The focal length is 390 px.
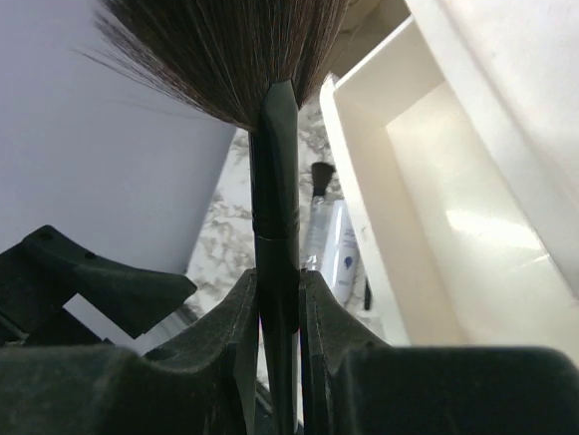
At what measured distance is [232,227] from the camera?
0.751 m

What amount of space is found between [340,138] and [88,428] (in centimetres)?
25.8

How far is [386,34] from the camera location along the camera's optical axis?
43.2cm

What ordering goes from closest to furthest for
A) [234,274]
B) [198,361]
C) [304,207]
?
[198,361] → [304,207] → [234,274]

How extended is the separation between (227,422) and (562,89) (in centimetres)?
18.4

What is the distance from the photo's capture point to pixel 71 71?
2.188ft

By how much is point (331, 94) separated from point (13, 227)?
0.640 metres

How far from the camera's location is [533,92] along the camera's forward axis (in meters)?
0.170

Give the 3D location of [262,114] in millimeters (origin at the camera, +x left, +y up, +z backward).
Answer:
(7, 26, -98)

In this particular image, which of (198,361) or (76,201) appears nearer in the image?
(198,361)

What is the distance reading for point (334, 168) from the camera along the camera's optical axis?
58.8 centimetres

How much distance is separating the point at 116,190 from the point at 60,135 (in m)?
0.133

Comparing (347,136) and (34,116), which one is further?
(34,116)

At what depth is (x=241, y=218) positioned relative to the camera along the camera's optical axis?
0.736 metres

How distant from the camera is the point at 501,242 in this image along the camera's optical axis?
0.781 feet

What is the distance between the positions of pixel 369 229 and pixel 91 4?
67.2cm

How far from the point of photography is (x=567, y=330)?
0.203 metres

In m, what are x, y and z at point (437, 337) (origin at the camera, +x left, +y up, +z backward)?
(-0.087, -0.070, -0.222)

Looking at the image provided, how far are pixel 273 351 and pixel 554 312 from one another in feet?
0.558

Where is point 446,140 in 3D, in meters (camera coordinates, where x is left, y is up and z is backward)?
(-0.115, 0.057, -0.283)

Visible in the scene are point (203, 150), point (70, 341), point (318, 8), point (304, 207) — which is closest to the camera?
point (318, 8)

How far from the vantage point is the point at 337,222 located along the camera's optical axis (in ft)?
1.658

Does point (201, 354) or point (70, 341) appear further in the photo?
point (70, 341)
